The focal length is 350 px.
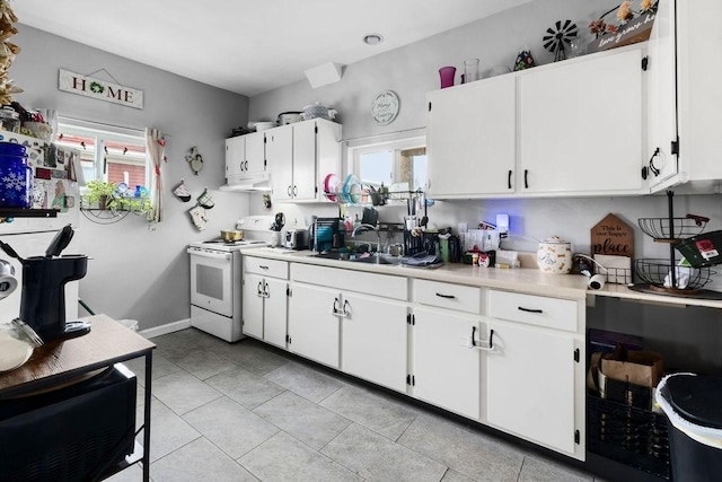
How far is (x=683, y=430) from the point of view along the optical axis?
1.19m

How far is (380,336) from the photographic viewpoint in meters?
2.38

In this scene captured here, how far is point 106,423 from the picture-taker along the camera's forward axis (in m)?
1.09

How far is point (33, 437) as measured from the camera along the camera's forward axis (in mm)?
944

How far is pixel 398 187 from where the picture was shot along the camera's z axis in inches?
117

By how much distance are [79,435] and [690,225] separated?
9.33 ft

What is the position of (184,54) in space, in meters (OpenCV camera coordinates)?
(-1.62, -1.71, 3.22)

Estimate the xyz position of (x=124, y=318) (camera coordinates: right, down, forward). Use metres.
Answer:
(-2.28, 0.75, 3.37)

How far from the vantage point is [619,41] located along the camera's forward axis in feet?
6.09

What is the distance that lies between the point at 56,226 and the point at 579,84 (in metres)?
3.20

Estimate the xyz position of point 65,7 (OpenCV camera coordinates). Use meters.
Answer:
(-2.11, -1.67, 2.51)

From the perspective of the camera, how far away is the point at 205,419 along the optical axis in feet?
7.13

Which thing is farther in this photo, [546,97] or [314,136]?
[314,136]

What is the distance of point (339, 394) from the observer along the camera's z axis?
8.14ft

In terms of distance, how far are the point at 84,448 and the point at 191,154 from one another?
3.31 meters

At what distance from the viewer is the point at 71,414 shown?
39.4 inches

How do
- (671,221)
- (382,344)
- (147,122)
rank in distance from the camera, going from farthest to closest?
(147,122) → (382,344) → (671,221)

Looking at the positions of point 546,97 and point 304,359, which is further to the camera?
point 304,359

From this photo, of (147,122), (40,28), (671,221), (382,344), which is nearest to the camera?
(671,221)

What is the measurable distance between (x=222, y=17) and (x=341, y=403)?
292 cm

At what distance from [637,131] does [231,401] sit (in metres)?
2.89

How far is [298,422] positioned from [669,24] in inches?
103
